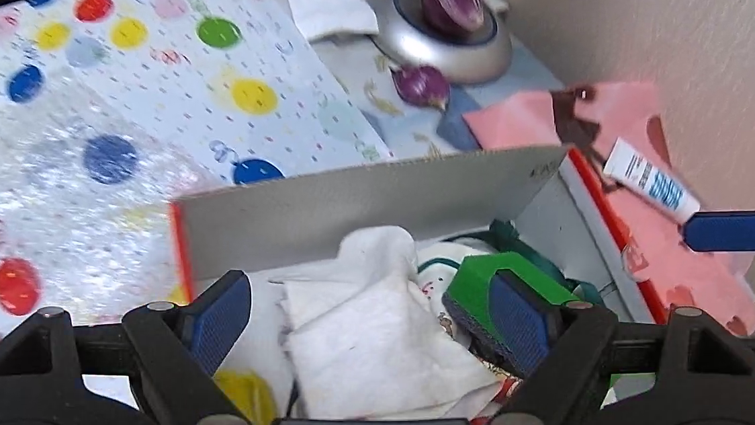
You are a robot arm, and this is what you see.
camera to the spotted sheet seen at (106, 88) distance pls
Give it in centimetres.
Somewhere near 39.4 centimetres.
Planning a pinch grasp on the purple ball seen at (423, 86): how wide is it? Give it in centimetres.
The purple ball seen at (423, 86): about 5.3 centimetres.
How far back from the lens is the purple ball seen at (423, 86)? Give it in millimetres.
Close to 462 millimetres.
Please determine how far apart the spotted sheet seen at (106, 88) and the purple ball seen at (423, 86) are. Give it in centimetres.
Looks like 28.8 centimetres.
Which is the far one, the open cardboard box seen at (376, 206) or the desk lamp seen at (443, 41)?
The desk lamp sits farther back.
